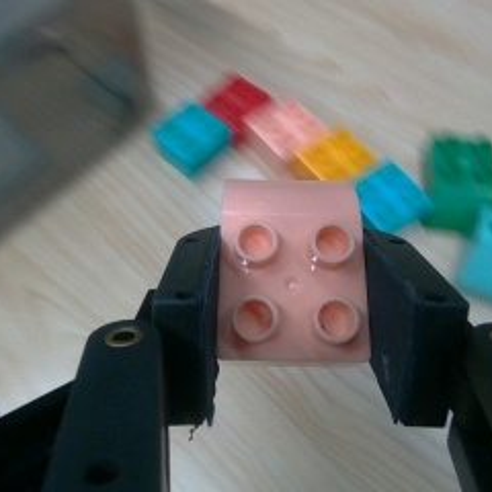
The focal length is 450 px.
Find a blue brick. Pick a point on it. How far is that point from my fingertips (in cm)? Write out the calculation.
Where the fingertips would meet: pixel (280, 271), depth ≈ 11.2 cm
Blue brick: pixel (193, 136), depth ≈ 24.0 cm
Forward = object depth - fingertip depth = 24.0 - 11.2 = 12.8 cm
Right of the fingertips ≈ -3.7 cm
Down from the fingertips ≈ -6.5 cm
Distance = sqrt(forward^2 + right^2 + down^2) = sqrt(12.8^2 + (-3.7)^2 + (-6.5)^2) = 14.8 cm
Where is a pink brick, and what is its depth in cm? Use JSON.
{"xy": [292, 281], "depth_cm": 10.0}
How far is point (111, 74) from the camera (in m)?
0.29
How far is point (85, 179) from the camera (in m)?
0.26
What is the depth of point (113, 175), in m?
0.26
